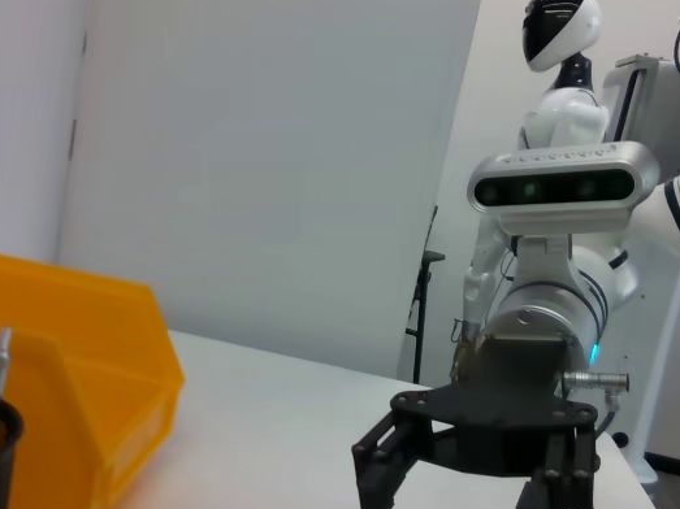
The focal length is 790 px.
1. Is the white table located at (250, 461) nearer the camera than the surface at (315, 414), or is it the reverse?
Of the white table located at (250, 461) and the surface at (315, 414), nearest the camera position is the white table located at (250, 461).
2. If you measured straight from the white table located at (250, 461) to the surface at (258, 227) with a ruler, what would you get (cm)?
The distance from the white table located at (250, 461) to the surface at (258, 227) is 34.1 centimeters.
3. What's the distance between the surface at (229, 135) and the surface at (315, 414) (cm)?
The 3D distance between the surface at (229, 135) and the surface at (315, 414) comes to 32.6 centimeters.
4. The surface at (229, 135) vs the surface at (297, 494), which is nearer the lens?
Between the surface at (229, 135) and the surface at (297, 494), the lens is nearest to the surface at (297, 494).
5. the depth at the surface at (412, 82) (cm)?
Looking through the camera, the surface at (412, 82) is about 81.6 centimeters away.
